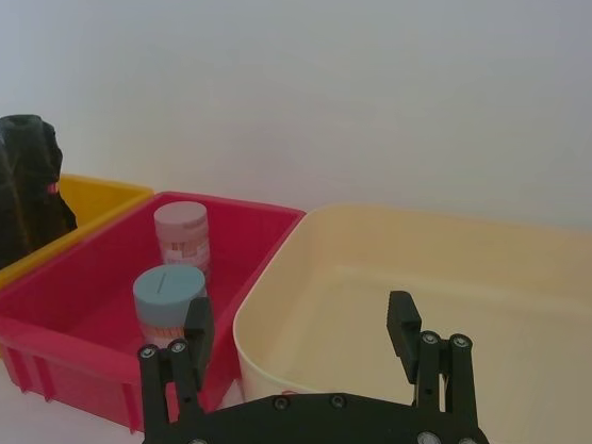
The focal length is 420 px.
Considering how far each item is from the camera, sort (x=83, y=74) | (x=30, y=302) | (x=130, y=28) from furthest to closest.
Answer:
(x=83, y=74), (x=130, y=28), (x=30, y=302)

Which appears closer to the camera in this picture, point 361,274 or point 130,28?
point 361,274

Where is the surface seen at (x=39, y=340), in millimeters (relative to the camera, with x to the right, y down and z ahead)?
(-164, 76, 261)

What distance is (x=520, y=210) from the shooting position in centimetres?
46.6

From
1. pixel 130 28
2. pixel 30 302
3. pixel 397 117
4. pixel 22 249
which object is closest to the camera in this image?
pixel 30 302

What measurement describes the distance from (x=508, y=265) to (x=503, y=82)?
0.182 metres

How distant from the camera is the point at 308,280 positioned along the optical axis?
1.391ft

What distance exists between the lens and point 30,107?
0.603 metres

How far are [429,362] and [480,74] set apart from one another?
368mm

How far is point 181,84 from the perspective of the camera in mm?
522

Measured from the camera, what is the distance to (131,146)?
1.919 feet

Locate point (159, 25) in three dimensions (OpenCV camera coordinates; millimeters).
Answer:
(-165, -238, 495)

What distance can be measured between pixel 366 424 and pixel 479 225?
1.122 ft

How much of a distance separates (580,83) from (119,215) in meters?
0.469

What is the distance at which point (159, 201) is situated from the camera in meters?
0.462

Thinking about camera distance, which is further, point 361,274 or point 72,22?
point 72,22

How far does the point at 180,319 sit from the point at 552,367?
0.298 meters

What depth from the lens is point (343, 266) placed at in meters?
0.455

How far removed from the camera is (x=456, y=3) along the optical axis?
1.316ft

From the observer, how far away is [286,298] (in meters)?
0.370

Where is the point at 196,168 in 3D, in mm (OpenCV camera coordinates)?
(-137, -73, 569)

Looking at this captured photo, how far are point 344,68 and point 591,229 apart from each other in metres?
0.316
